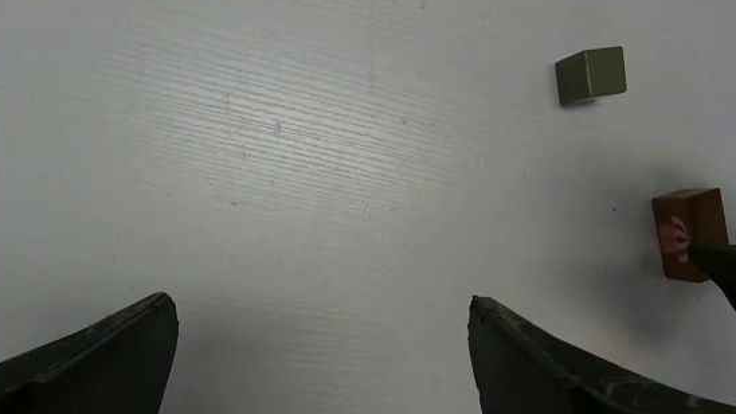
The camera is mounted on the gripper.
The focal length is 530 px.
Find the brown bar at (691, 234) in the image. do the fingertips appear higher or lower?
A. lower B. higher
A.
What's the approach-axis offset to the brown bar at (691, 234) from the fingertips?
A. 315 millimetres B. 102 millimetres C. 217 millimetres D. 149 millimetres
D.
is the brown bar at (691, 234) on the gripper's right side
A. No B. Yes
B.
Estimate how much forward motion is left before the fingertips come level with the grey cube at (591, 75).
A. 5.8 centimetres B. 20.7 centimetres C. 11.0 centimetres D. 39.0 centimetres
B.
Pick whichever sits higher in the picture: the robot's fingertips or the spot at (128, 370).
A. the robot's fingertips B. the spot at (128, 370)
A.
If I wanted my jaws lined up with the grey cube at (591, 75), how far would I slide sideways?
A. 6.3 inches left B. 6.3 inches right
B.
